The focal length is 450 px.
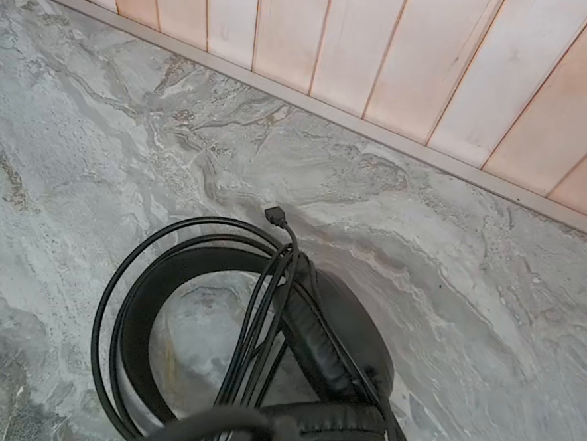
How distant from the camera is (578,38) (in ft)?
1.226

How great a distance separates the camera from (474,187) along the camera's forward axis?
0.474 m

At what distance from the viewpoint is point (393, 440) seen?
0.282 meters

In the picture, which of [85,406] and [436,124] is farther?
[436,124]

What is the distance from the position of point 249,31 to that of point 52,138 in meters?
0.242

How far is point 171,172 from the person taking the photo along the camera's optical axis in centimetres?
43.9

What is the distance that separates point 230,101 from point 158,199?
0.448 ft

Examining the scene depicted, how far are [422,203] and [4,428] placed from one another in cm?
39.9

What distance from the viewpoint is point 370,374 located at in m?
0.283

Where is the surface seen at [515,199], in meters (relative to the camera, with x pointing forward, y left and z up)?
(0.483, -0.229, 0.022)

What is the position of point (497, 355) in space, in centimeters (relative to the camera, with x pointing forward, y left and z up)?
(39.7, -16.9, -10.5)

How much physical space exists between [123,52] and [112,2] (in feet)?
0.335

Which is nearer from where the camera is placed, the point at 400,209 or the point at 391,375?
the point at 391,375

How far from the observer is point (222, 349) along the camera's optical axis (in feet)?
1.211

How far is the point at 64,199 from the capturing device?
41.1 centimetres

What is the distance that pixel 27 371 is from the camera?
343mm

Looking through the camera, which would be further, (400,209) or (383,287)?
(400,209)
